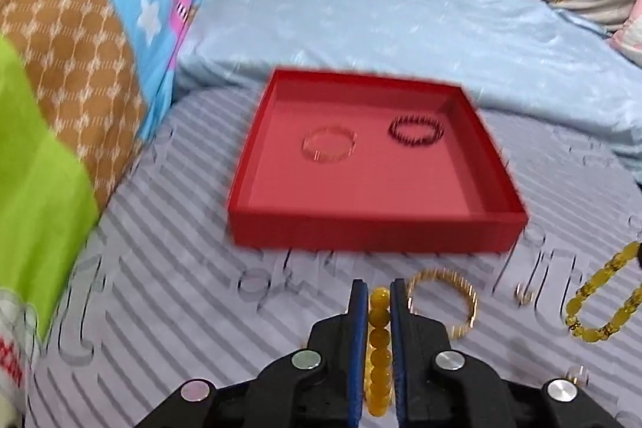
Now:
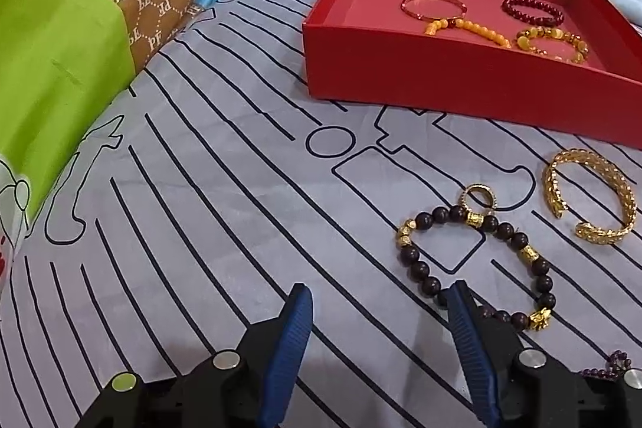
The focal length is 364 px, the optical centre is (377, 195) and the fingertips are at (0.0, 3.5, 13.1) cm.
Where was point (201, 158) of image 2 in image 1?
[167, 299]
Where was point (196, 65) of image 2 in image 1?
[149, 213]
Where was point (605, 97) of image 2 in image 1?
[454, 229]
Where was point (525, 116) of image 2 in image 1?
[393, 246]
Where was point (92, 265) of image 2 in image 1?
[107, 377]
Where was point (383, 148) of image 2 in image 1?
[290, 284]
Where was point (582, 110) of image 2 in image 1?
[437, 238]
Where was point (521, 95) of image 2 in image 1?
[389, 235]
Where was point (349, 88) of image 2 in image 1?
[263, 241]
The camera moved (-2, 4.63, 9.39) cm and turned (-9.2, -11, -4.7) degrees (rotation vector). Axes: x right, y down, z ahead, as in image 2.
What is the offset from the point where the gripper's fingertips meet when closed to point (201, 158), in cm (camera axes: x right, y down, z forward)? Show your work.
Match in image 1: (167, 299)
Lens distortion: too large to triangulate
Depth ≈ 17.8 cm
Right of the camera ≈ -9.4 cm
Down from the camera ≈ -2.0 cm
From the fingertips = (right, down, depth) - fingertips = (-9.4, -2.0, 17.8) - (0.0, 3.5, 13.1) = (-9.4, -5.5, 4.7) cm
Would the fingertips close on that exact spot? no
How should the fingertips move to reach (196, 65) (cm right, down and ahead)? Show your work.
Match in image 1: (149, 213)
Lens distortion: too large to triangulate
Depth ≈ 22.7 cm
Right of the camera ≈ -13.0 cm
Down from the camera ≈ -9.3 cm
From the fingertips = (right, down, depth) - fingertips = (-13.0, -9.3, 22.7) - (0.0, 3.5, 13.1) = (-13.0, -12.8, 9.6) cm
Would the fingertips close on that exact spot? no
